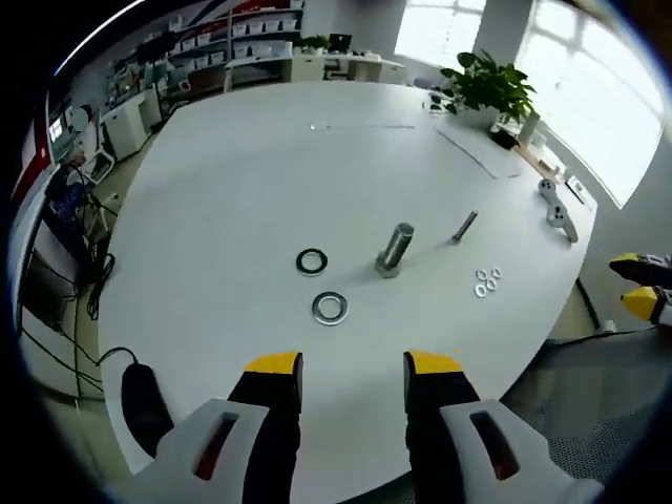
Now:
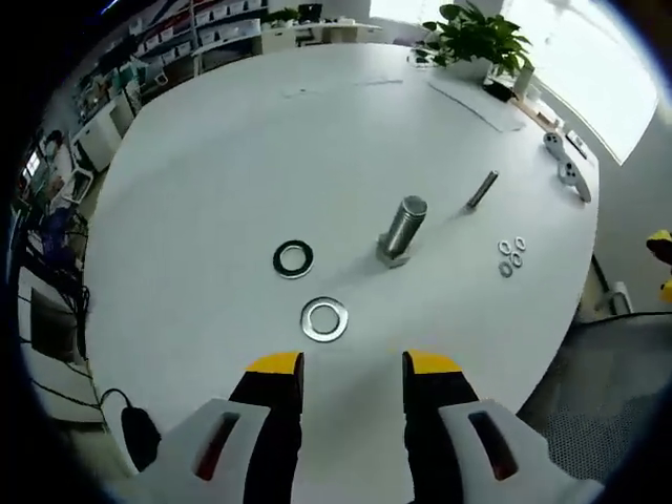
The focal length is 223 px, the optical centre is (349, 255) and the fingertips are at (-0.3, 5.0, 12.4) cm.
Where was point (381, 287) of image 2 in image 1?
[377, 292]
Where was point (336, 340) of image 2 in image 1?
[338, 324]
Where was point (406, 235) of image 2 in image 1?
[399, 252]
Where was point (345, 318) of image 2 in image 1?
[347, 311]
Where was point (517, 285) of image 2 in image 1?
[490, 306]
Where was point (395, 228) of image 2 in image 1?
[391, 246]
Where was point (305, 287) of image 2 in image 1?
[318, 283]
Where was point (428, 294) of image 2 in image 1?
[413, 301]
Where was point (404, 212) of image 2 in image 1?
[398, 234]
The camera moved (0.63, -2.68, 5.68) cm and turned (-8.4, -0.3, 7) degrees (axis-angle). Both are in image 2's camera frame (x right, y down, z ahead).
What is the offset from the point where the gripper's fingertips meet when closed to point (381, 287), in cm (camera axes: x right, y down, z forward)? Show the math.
In image 1: (377, 292)
Lens distortion: small
With the camera's turn undone = (377, 292) rotated by (8.4, 0.3, -7) degrees = (380, 255)
Disparity in y = 255 - 287 = -32 px
Pixels from centre = 255 - 255 = 0 px
Depth = (focal length × move down - pixels from centre × move ahead) / disparity = (223 × (-2.68) - 0 × 5.68) / (-32) = (-597.64 - 0) / (-32) = -597.64 / (-32) = 18.7 cm
Right of the camera = (x - centre x) × depth / focal length = (381 - 349) × 18.7 / 223 = 2.7 cm
Down from the camera = (y - centre y) × depth / focal length = (287 - 255) × 18.7 / 223 = 2.7 cm
Offset = (right, down, depth) - fingertips = (2.7, 2.7, 18.7) - (-0.3, 5.0, 12.4) = (3.0, -2.3, 6.3) cm
Would the fingertips close on that exact spot? no
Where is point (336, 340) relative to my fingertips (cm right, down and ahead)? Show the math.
In image 1: (338, 324)
Lens distortion: small
With the camera's turn undone = (338, 324) rotated by (8.4, 0.3, -7) degrees = (346, 290)
Disparity in y = 290 - 340 = -50 px
Pixels from centre = 290 - 255 = 35 px
Depth = (focal length × move down - pixels from centre × move ahead) / disparity = (223 × (-2.68) - 35 × 5.68) / (-50) = (-597.64 - 198.8) / (-50) = -796.44 / (-50) = 15.9 cm
Right of the camera ≈ -1.0 cm
Down from the camera ≈ 6.3 cm
Offset = (right, down, depth) - fingertips = (-1.0, 6.3, 15.9) - (-0.3, 5.0, 12.4) = (-0.7, 1.3, 3.5) cm
Would the fingertips close on that exact spot? no
